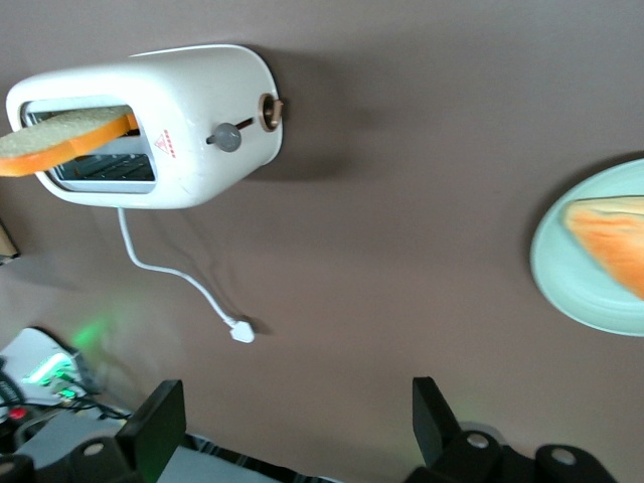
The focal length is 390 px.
Operator: distance from camera to the copper-coloured knob at (270, 112)? (in millimetres) Leave out the unit.
Robot: 405
Operator: Distance of the plate at (564, 273) from the lens? (in millimetres) Leave out the unit.
Robot: 415
Operator: When you look at this picture and think about how far things are from the camera, which would you say is nearer, the surface at (447, 19) or the surface at (65, 286)?
Robot: surface at (447, 19)
